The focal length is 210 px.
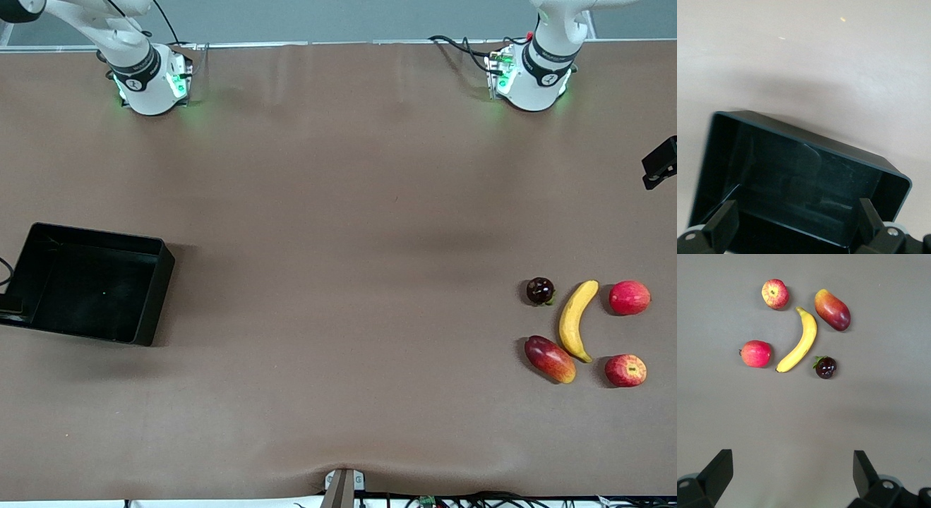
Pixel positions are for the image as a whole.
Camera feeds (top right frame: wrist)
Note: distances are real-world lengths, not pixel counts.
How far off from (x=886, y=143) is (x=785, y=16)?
293 millimetres

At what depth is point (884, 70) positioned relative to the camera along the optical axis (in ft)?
1.160

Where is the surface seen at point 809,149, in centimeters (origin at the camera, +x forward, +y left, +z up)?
(38.4, -1.1, -4.2)

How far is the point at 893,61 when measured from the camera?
0.348 m

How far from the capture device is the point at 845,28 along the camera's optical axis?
0.350 metres

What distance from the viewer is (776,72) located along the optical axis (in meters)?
0.382

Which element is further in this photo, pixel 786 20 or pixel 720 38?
pixel 720 38

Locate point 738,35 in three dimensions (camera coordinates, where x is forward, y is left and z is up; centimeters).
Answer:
(37.9, 12.1, 16.8)

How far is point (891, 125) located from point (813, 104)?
0.488 feet

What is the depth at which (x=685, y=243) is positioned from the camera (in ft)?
0.327

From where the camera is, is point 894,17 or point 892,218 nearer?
point 892,218

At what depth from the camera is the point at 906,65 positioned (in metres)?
0.346

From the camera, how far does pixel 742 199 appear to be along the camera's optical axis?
0.417 m

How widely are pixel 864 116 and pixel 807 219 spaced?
0.233 m

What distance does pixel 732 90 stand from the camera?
0.401 metres

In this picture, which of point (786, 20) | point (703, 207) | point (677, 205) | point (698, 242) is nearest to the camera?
point (698, 242)

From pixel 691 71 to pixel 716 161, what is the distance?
0.194 meters

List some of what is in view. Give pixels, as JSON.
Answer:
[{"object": "box", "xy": [816, 142]}]
